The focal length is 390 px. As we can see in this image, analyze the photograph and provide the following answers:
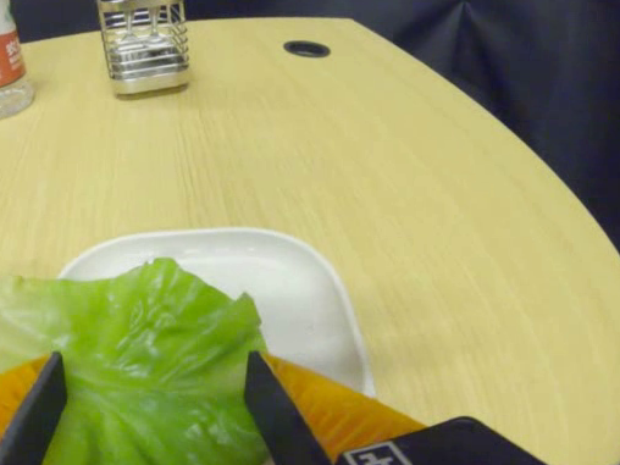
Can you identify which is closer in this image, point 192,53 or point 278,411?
point 278,411

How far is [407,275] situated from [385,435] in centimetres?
13.4

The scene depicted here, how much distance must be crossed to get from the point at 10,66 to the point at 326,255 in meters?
0.322

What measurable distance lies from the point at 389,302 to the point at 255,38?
1.506 feet

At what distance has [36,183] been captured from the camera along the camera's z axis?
21.8cm

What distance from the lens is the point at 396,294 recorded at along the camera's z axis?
21.0 centimetres

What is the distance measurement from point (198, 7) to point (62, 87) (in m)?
0.390

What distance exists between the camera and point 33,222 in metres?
0.193

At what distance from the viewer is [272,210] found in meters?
0.240

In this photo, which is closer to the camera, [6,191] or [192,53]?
[6,191]

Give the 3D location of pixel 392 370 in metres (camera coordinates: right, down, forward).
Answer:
(0.045, 0.074, 0.176)

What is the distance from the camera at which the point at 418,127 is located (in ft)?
1.169

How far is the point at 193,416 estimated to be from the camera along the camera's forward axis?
0.125 metres

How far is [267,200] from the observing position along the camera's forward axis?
0.246 meters

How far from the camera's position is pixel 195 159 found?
26.4cm

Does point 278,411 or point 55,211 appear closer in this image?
point 278,411

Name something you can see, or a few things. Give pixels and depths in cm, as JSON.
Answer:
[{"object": "white tray", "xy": [287, 273], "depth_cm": 20.2}, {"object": "green lettuce leaf", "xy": [134, 322], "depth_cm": 14.1}, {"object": "wooden table", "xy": [354, 151], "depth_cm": 30.4}]

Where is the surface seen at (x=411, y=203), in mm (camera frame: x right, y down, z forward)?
(73, -21, 269)
